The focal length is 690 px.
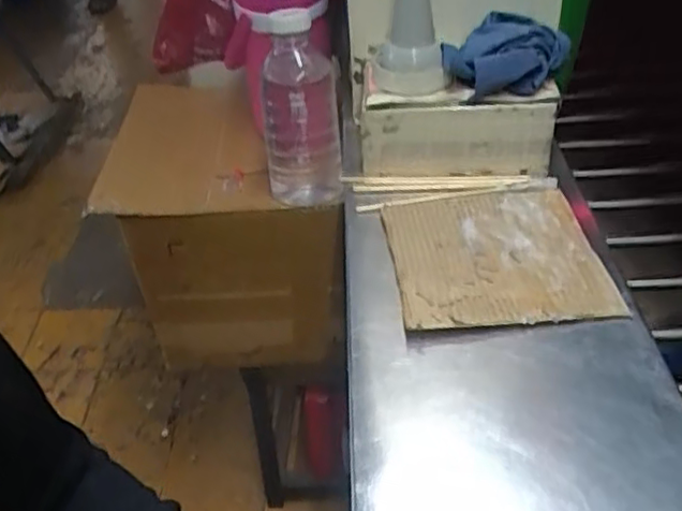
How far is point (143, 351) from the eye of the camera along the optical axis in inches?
65.90

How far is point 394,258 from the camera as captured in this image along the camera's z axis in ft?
2.07

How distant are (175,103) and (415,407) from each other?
0.71 meters

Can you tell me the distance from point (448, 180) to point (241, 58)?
0.37 meters

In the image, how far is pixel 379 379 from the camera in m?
0.53

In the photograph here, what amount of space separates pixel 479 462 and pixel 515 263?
0.20 meters

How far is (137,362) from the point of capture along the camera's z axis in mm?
1675

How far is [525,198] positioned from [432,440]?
0.962 ft

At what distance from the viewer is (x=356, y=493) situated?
0.45 m

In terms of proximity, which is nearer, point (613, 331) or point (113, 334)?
point (613, 331)

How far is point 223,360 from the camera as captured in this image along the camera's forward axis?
104.2 centimetres

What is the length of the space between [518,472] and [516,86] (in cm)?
37.0

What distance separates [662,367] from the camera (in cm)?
52.1

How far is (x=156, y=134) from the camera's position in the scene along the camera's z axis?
103.7 centimetres

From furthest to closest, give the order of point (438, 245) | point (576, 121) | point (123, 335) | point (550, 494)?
point (123, 335), point (576, 121), point (438, 245), point (550, 494)

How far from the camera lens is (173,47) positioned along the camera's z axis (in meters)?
1.09

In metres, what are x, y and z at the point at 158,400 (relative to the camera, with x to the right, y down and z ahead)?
(-0.429, 0.341, 1.629)

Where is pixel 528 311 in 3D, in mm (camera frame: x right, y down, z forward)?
(149, 45, 555)

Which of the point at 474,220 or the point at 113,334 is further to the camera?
the point at 113,334

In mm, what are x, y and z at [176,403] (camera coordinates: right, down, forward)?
(-380, 341, 1606)

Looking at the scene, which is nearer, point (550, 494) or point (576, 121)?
point (550, 494)

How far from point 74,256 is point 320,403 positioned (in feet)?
3.75

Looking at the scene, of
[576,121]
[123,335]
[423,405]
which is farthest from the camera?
[123,335]
